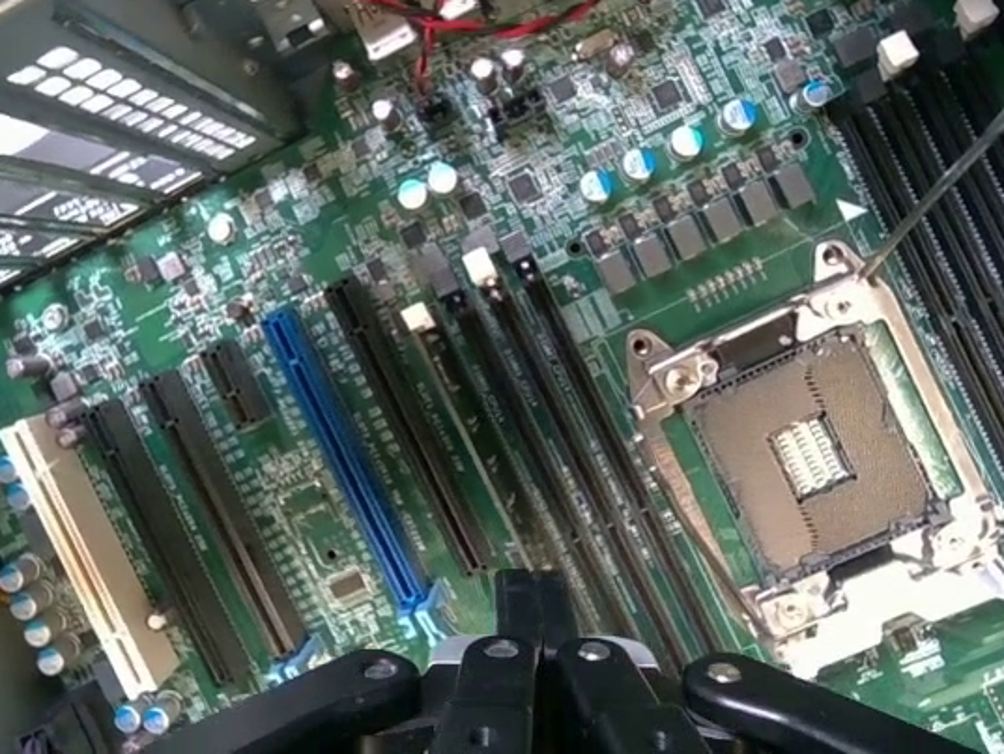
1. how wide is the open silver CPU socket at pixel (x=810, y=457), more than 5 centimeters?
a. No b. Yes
b.
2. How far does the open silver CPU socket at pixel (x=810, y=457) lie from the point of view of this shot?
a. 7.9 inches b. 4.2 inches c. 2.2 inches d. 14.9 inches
a.
